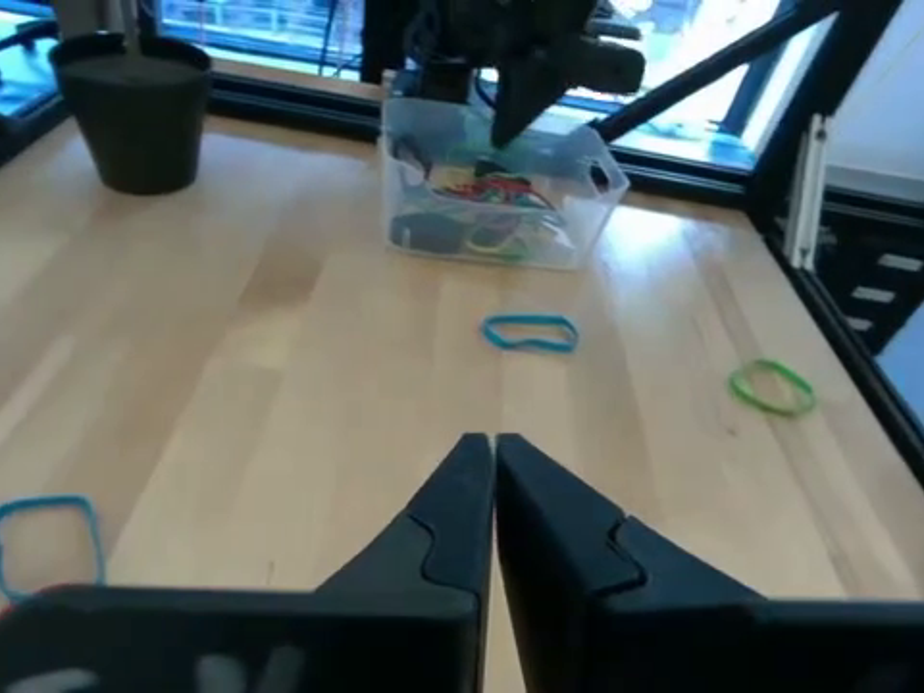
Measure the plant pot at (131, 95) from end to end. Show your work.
Physical size ≈ 10.8 cm
Endpoints: (130, 56), (130, 193)
Size in pixels = 193 − 56 = 137 px
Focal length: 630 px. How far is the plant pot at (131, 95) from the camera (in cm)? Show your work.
Distance from the camera = focal length × physical size ÷ size in pixels = 630 × 10.8 ÷ 137 = 49.7 cm
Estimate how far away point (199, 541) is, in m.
0.304
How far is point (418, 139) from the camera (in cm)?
59.5
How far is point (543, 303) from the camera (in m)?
0.501
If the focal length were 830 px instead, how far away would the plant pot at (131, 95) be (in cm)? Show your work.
Distance from the camera = focal length × physical size ÷ size in pixels = 830 × 10.8 ÷ 137 = 65.4 cm
